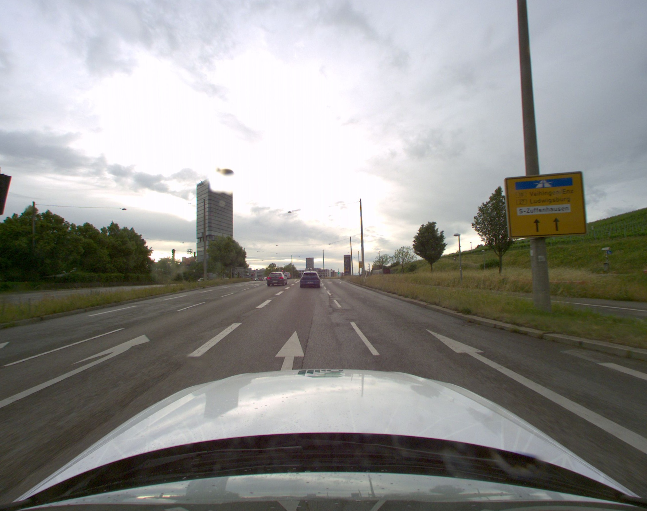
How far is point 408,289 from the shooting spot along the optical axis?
1470 cm

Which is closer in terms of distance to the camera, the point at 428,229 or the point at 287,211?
the point at 428,229

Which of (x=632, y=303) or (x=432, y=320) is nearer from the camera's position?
(x=432, y=320)

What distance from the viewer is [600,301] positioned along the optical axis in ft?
32.4

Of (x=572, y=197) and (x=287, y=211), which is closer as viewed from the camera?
(x=572, y=197)

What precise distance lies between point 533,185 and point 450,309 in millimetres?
4307

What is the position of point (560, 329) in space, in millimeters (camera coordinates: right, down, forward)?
(4710, 1462, 5613)

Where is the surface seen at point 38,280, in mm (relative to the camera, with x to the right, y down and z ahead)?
(-36704, 3192, 34743)

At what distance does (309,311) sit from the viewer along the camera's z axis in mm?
9486

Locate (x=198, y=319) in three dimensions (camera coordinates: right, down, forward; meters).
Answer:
(-3.85, 1.95, 8.35)

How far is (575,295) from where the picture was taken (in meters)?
12.0

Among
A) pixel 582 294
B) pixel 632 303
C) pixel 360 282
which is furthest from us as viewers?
pixel 360 282

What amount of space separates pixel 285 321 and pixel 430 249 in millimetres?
31144

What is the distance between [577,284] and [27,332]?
19898 mm

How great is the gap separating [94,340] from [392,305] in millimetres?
9234

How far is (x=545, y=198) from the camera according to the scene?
324 inches

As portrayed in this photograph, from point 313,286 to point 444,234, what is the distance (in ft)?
68.1

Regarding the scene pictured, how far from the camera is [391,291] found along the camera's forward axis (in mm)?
16065

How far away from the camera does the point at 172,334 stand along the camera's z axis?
6524 millimetres

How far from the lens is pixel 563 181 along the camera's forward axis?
322 inches

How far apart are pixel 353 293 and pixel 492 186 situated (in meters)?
9.66

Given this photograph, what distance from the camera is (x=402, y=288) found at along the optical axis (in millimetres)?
16357

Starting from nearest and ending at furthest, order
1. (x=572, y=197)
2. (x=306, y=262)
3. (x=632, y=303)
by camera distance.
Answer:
1. (x=572, y=197)
2. (x=632, y=303)
3. (x=306, y=262)
